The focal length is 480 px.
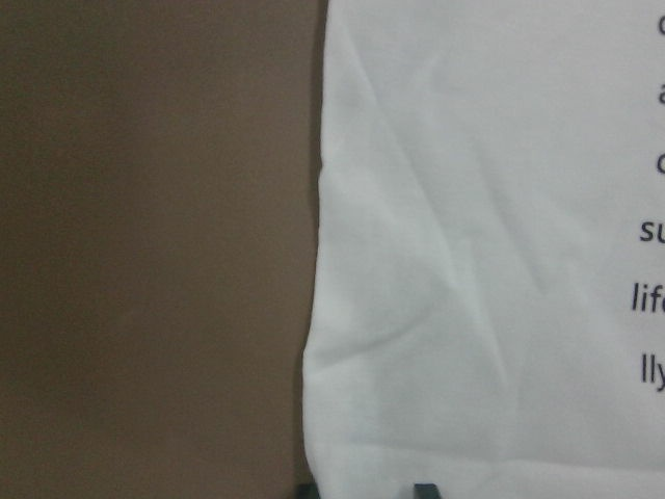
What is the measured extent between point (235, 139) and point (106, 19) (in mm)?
56

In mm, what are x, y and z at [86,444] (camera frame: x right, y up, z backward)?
(-80, -62, -157)

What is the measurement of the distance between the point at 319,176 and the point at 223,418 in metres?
0.086

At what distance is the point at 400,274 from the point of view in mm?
161

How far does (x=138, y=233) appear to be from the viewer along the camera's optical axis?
6.15 inches

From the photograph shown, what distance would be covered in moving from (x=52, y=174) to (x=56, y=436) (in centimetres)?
8.5

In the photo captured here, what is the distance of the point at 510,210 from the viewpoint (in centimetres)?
16.6

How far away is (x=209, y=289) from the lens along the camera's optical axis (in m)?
0.158

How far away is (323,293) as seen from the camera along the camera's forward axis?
0.160 meters

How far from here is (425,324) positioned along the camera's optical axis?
0.164 metres

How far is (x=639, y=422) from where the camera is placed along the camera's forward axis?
0.559 ft

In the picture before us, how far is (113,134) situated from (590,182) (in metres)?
0.161

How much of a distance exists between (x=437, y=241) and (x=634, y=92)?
85 mm

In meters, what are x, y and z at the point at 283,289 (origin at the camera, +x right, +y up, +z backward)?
(-0.016, -0.012, -0.159)

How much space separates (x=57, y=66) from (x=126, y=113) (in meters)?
0.026

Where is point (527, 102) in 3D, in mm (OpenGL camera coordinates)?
(66, 51, -164)

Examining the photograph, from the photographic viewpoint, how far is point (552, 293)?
169mm

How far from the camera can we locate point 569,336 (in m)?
0.170
